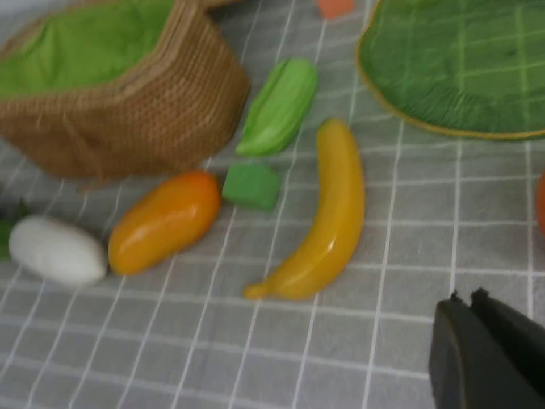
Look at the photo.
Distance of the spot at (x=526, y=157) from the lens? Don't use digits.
fifteen inches
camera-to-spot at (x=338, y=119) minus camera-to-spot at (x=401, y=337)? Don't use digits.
five inches
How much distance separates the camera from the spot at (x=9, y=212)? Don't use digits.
twenty-four inches
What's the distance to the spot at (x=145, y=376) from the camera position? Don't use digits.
seventeen inches
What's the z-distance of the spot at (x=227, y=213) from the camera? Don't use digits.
nineteen inches
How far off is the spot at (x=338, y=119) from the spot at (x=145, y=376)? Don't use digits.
eleven inches
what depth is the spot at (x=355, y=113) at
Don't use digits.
nineteen inches
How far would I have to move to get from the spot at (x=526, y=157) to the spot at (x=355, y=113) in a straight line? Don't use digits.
six inches
